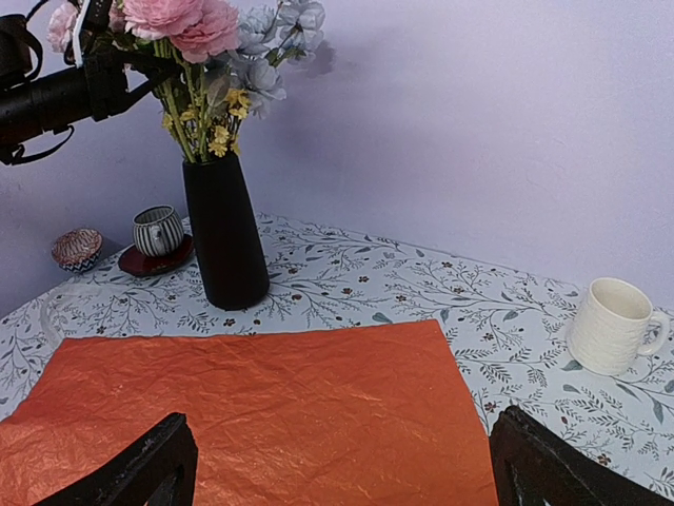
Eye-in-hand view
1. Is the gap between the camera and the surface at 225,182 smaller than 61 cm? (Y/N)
Y
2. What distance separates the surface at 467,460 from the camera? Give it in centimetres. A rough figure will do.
About 27 cm.
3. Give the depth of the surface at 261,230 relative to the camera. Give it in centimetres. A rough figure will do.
It's 73 cm away.
